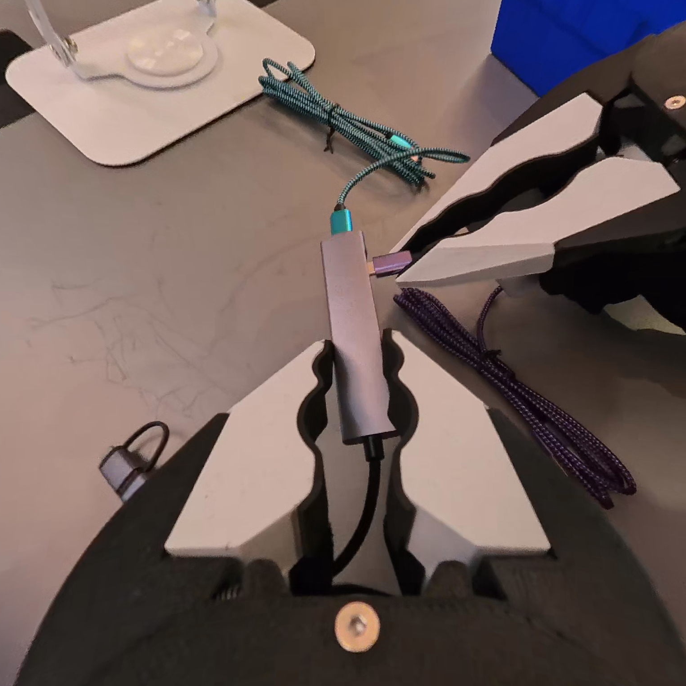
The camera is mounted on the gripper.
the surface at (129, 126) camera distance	31.2cm
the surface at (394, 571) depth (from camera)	17.0cm
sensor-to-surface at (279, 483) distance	7.2cm
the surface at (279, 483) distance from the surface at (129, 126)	34.6cm
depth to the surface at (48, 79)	33.6cm
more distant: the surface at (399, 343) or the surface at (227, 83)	The surface at (227, 83)
